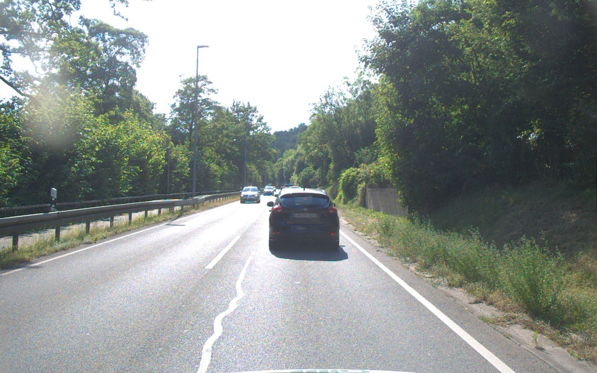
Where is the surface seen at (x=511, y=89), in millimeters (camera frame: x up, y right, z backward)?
(2099, 4880, -11742)

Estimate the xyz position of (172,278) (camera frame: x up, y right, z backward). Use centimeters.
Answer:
(-150, -216, -827)

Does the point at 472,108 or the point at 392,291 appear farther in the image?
the point at 472,108

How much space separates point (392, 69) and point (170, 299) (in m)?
13.7

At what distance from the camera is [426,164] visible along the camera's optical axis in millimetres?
17898

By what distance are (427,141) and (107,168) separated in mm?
16141

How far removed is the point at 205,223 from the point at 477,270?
13.9 meters

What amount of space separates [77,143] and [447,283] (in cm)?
1709

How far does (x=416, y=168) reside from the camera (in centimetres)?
1799

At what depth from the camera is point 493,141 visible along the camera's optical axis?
15.6 m

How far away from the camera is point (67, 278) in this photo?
8181 millimetres

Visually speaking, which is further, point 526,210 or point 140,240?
point 140,240

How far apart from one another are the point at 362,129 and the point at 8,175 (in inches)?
1693

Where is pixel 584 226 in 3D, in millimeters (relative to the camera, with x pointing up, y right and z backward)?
(-744, 5141, -9191)

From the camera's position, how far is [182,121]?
192 ft

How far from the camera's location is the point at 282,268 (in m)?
9.29

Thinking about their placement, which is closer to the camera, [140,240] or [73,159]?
[140,240]

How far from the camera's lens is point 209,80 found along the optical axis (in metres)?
60.5

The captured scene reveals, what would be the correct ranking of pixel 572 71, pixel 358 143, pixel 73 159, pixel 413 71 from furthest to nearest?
pixel 358 143 > pixel 73 159 > pixel 413 71 > pixel 572 71

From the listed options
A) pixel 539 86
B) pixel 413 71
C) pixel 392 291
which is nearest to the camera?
pixel 392 291

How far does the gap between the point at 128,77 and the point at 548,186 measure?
1485 inches

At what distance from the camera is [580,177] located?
12.2 m

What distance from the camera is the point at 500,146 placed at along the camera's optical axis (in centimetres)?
1513
